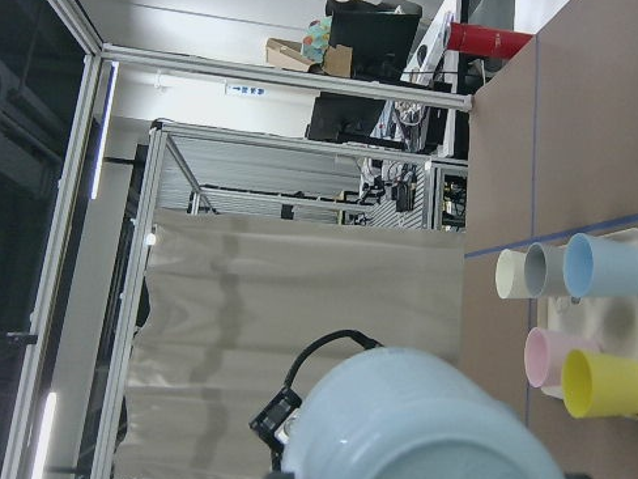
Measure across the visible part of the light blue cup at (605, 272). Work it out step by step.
Actual size: about 6.7 cm
Opposite edges: (605, 238), (605, 296)
Size in the image = 296 - 238 = 58 px
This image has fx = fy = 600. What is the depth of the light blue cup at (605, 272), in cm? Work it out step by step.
Distance = focal length * actual size / size in the image = 600 * 6.7 / 58 = 69.3 cm
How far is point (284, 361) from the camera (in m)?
1.906
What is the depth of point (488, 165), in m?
1.358
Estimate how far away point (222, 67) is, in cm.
145.7
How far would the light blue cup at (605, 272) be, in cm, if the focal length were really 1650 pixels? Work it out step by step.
Distance = focal length * actual size / size in the image = 1650 * 6.7 / 58 = 190.6 cm
